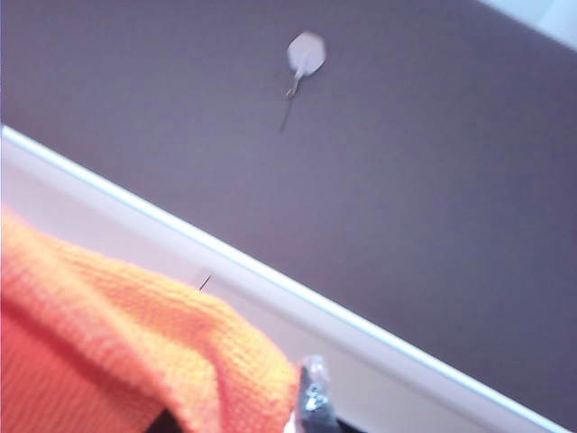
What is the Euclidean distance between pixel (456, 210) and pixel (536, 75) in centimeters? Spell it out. Twelve centimetres.
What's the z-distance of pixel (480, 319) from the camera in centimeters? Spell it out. Forty-two centimetres.
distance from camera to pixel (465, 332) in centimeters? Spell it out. Forty-three centimetres.
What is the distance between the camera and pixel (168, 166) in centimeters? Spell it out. Forty-four centimetres.
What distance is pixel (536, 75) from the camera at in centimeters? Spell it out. Thirty-one centimetres.
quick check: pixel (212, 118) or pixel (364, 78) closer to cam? Pixel (364, 78).
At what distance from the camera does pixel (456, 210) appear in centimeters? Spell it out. Thirty-seven centimetres.
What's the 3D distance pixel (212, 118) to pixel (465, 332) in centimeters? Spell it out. Thirty-four centimetres.
